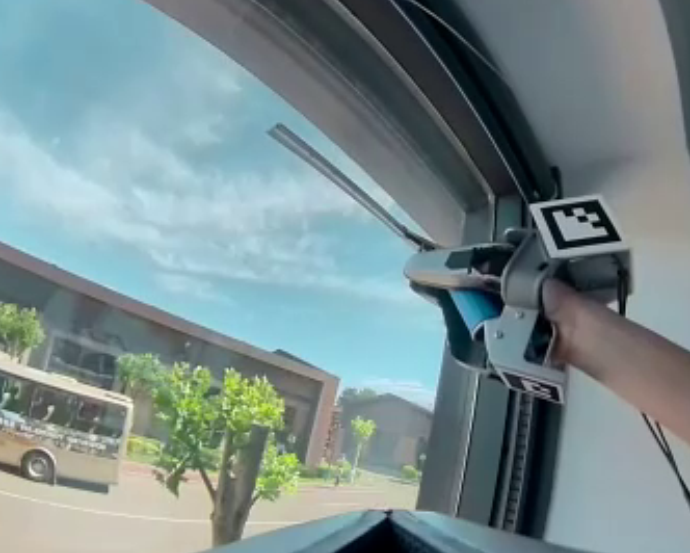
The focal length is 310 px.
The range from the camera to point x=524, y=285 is 8.3 inches.
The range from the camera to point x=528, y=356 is 7.8 inches.
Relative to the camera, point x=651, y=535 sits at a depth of 7.6 inches.
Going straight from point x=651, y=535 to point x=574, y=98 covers 26.8 inches.
